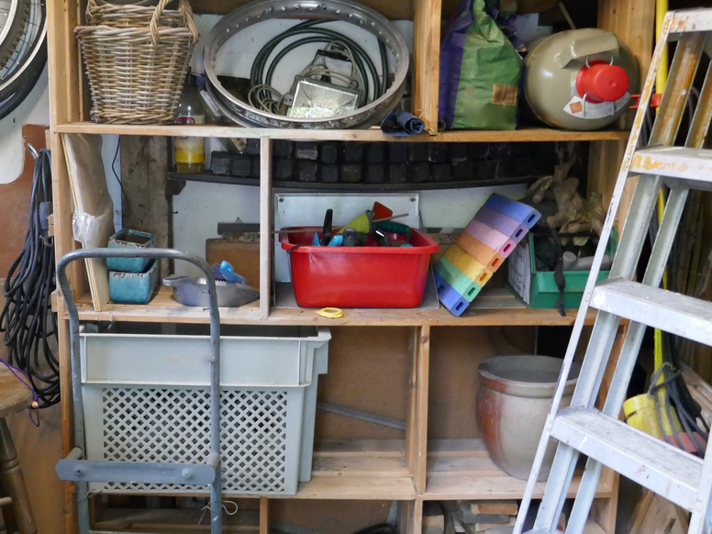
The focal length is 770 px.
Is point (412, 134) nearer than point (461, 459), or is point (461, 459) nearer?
point (412, 134)

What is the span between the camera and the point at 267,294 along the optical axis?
2.06 metres

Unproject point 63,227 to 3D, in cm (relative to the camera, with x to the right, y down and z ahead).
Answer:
(-78, -11, 201)

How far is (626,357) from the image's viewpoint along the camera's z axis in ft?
5.24

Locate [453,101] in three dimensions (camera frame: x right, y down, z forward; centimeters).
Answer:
(26, -45, 208)

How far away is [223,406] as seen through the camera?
2.11 metres

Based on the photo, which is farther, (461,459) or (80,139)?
(461,459)

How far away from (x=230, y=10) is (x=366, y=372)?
4.03 feet

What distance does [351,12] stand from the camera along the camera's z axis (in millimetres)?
2267

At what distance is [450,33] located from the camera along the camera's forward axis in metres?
2.12

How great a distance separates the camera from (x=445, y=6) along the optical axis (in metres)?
2.35

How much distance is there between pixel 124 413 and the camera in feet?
6.85

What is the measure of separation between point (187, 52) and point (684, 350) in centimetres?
159

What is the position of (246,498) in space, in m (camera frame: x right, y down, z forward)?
(-0.35, 0.74, 2.48)

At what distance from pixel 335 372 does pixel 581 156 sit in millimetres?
1041

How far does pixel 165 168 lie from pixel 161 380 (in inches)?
26.9

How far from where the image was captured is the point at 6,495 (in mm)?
1960

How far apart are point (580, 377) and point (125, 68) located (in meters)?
1.29

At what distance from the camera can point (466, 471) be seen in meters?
2.33

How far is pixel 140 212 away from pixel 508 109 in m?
1.14
